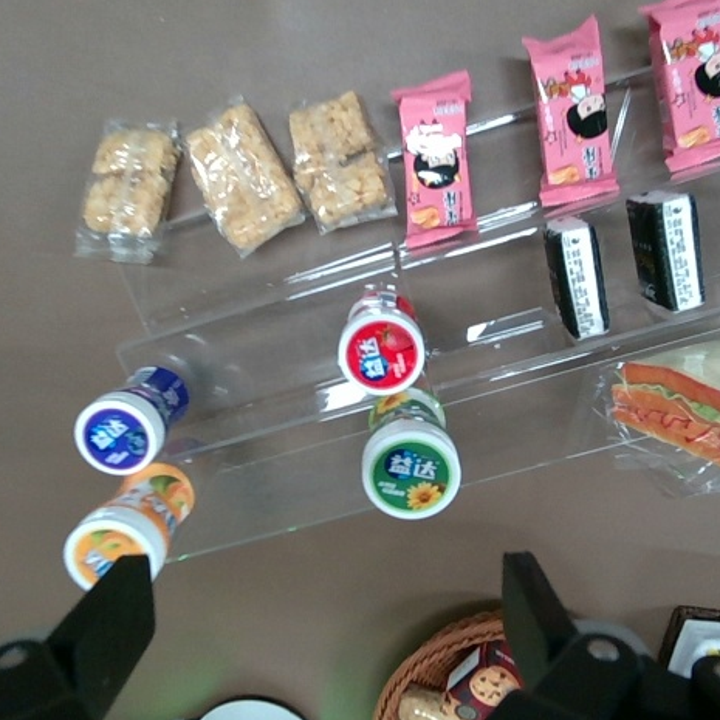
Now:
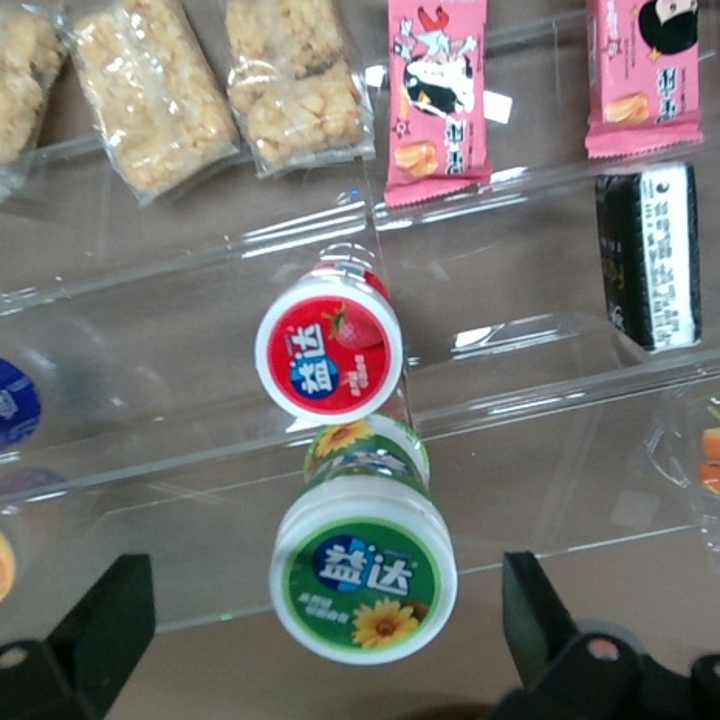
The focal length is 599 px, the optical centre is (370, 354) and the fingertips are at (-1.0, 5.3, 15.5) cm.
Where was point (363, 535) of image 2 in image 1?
[410, 448]
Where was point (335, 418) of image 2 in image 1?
[387, 391]
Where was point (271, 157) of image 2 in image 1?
[328, 220]
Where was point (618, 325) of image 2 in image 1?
[562, 322]
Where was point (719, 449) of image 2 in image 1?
[620, 397]
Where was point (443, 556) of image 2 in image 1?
[452, 458]
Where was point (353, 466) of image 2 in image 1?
[401, 416]
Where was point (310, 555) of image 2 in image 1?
[383, 461]
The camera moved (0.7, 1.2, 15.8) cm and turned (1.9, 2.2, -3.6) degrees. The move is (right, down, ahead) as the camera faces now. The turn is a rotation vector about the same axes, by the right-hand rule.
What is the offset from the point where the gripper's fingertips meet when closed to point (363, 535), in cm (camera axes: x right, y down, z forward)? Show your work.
In image 1: (410, 448)
Lens distortion: small
Corrected for the turn = (410, 448) rotated by (-1.9, -2.2, 3.6) degrees = (380, 470)
Parallax in y = 470 - 535 = -65 px
Pixels from centre = 470 - 354 = 116 px
Depth = (focal length * move down - pixels from centre * move ahead) / parallax = (599 * 1.2 - 116 * 15.8) / (-65) = (718.8 - 1832.8) / (-65) = -1114 / (-65) = 17.1 cm
Right of the camera = (x - centre x) * depth / focal length = (363 - 370) * 17.1 / 599 = -0.2 cm
Down from the camera = (y - centre y) * depth / focal length = (535 - 354) * 17.1 / 599 = 5.2 cm
From the fingertips = (right, down, depth) - fingertips = (-0.2, 5.2, 17.1) - (-1.0, 5.3, 15.5) = (0.8, -0.1, 1.6) cm
Is that point where the fingertips would close? no
